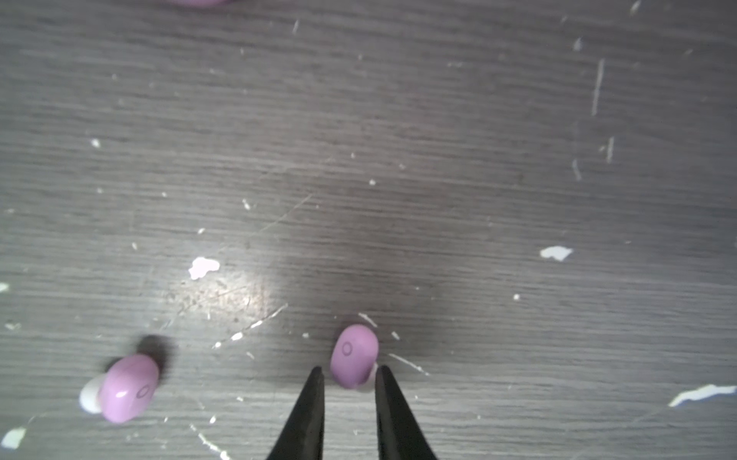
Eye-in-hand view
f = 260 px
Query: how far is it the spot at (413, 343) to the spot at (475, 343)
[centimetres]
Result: 3 cm
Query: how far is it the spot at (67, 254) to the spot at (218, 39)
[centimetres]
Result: 9 cm
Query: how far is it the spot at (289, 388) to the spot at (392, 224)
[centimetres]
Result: 8 cm
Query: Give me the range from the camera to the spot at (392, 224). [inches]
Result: 4 in
